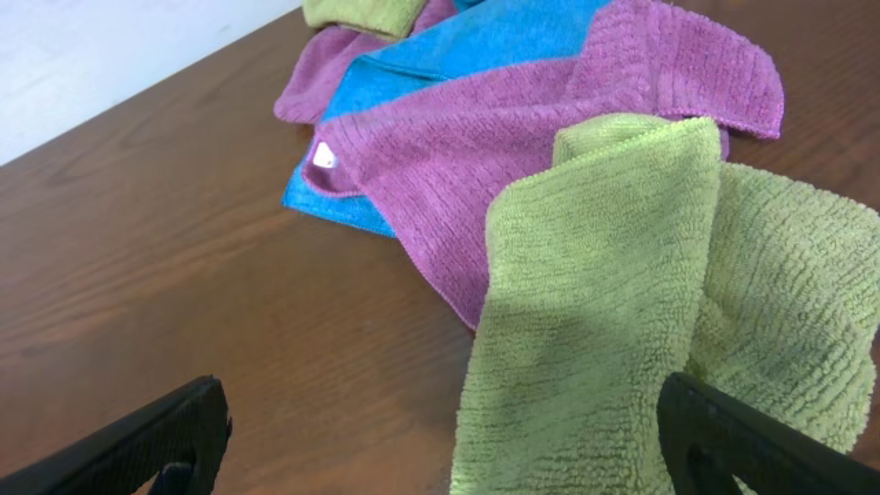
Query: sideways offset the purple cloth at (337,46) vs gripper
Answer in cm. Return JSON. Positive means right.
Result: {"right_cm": -9.3}
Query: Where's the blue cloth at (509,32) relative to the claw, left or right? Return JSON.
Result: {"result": "right"}
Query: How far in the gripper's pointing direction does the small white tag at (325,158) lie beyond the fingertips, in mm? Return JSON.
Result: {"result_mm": 239}
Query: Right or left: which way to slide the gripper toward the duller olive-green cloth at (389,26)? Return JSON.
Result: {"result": "left"}
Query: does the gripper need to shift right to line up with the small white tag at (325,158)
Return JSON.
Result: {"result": false}
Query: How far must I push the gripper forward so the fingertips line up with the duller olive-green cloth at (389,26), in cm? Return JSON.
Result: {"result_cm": 33.9}
